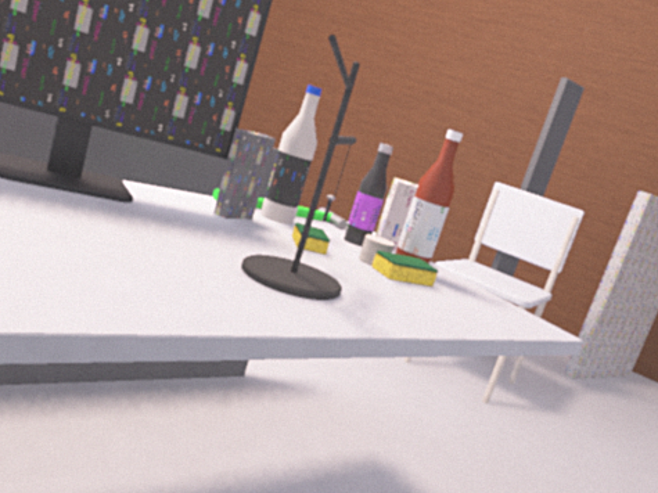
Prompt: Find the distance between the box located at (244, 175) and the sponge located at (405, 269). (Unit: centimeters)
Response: around 37.0 cm

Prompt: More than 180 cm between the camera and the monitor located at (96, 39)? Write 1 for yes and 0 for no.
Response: 0

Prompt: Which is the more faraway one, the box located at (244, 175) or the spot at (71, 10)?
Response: the box located at (244, 175)

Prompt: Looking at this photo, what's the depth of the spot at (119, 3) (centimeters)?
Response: around 108.6 cm

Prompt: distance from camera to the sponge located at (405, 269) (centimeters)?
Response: around 115.9 cm

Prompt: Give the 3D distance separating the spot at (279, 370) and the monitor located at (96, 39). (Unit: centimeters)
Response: around 138.9 cm

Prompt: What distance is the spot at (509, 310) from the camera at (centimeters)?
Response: around 120.5 cm

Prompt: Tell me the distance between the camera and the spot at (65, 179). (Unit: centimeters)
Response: around 111.0 cm

